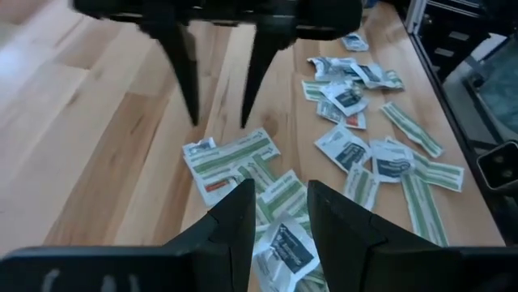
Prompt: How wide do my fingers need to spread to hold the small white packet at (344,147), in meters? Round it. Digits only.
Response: 0.05

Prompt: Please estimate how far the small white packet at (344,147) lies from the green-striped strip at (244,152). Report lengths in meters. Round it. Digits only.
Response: 0.11

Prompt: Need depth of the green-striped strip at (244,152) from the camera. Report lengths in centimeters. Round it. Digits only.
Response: 25

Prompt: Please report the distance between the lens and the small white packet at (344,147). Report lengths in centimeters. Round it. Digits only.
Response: 28

